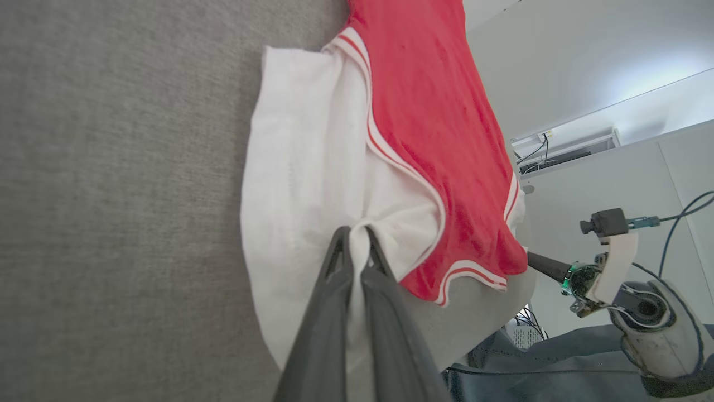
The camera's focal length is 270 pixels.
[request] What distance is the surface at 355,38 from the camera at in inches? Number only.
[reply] 5.6
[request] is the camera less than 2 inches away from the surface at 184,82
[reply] nope
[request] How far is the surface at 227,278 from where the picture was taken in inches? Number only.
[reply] 4.1
